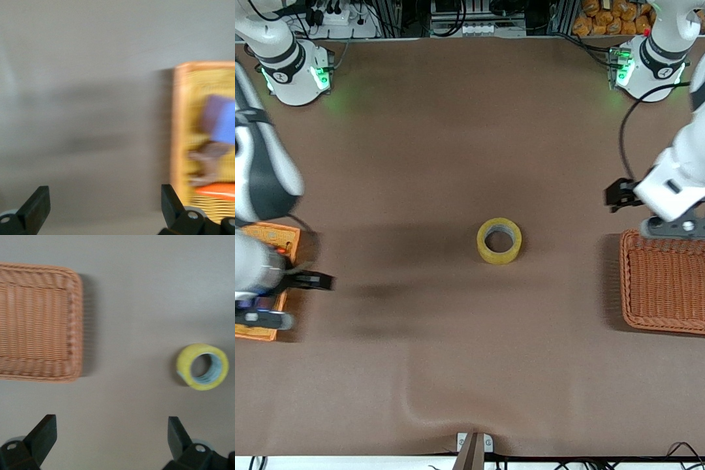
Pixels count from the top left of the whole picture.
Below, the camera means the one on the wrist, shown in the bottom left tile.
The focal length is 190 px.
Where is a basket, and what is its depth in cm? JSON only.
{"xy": [20, 320], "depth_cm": 45.0}
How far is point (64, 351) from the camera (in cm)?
46.9
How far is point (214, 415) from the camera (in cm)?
53.1
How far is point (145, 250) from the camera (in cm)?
43.0
